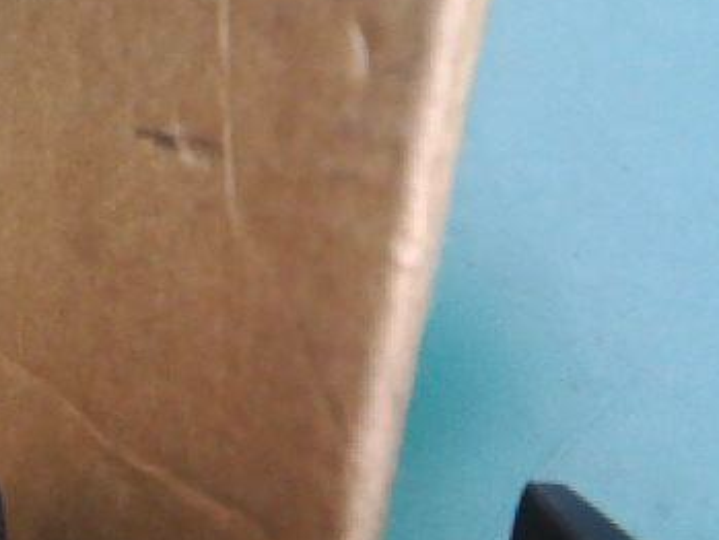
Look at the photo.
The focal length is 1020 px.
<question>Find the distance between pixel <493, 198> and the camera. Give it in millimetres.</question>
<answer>187</answer>
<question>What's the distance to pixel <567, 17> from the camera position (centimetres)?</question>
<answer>18</answer>
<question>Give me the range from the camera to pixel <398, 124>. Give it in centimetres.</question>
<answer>8</answer>
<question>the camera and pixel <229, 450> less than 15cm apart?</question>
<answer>Yes</answer>
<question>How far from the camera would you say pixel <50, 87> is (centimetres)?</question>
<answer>14</answer>
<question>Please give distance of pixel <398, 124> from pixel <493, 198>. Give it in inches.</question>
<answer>4</answer>
